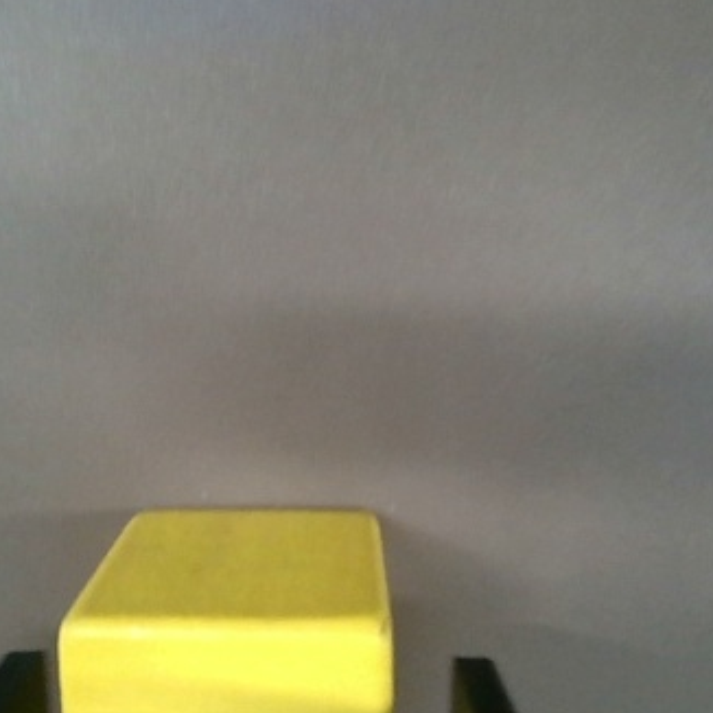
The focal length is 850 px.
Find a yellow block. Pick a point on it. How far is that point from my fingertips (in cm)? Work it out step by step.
Where the fingertips would meet: at (256, 692), depth ≈ 16.4 cm
Yellow block: at (226, 644), depth ≈ 12.4 cm
Ahead = object depth - fingertip depth = 12.4 - 16.4 = -4.0 cm
Right of the fingertips ≈ -0.2 cm
Down from the fingertips ≈ -2.2 cm
Straight-line distance = sqrt(ahead^2 + right^2 + down^2) = sqrt((-4.0)^2 + (-0.2)^2 + (-2.2)^2) = 4.6 cm
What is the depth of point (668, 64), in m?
0.152
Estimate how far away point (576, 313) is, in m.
0.161
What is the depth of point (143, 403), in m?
0.167
